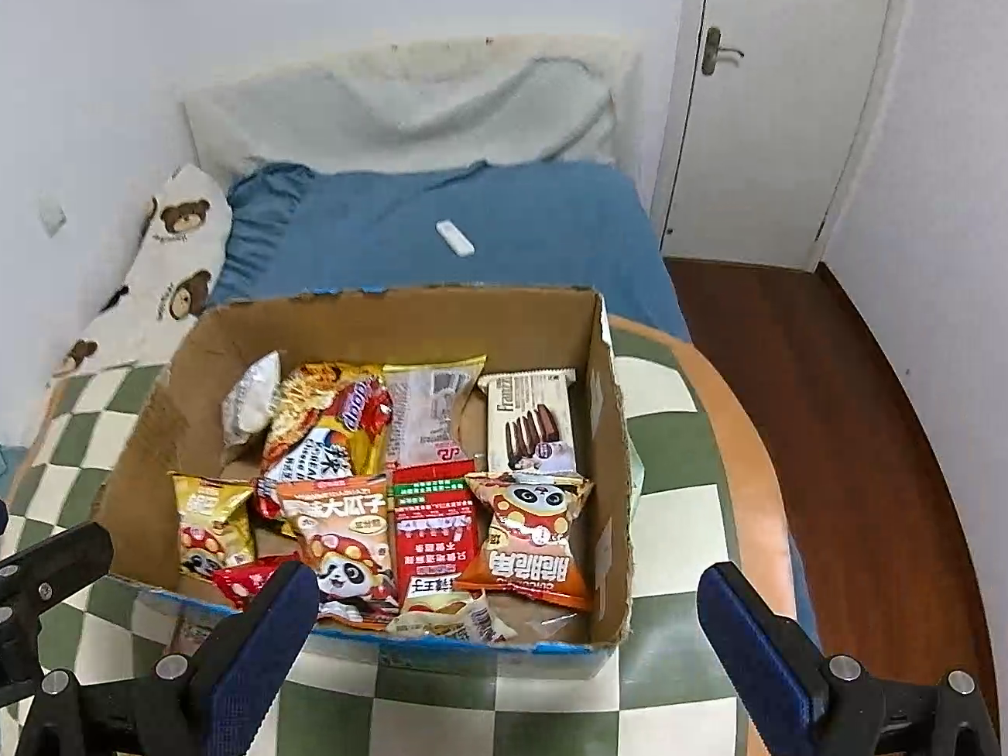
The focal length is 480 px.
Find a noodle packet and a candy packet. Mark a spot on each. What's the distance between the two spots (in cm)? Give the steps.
Noodle packet: at (214, 527), depth ≈ 28.4 cm
Candy packet: at (524, 555), depth ≈ 28.2 cm
Difference across the image ≈ 21.5 cm
Depth difference = 28.4 - 28.2 = 0.2 cm
Distance = sqrt(difference across the image^2 + depth difference^2) = sqrt(21.5^2 + 0.2^2) = 21.5 cm
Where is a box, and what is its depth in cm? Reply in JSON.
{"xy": [524, 328], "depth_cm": 35.9}
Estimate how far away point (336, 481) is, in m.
0.325
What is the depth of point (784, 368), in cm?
142.9
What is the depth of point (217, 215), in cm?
111.5
